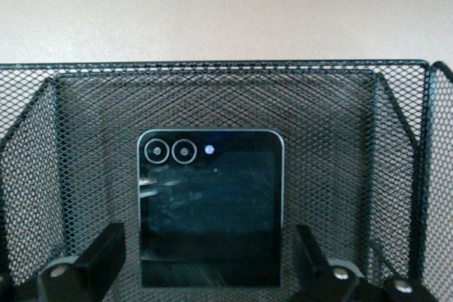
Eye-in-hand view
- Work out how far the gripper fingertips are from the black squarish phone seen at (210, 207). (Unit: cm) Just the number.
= 2.8
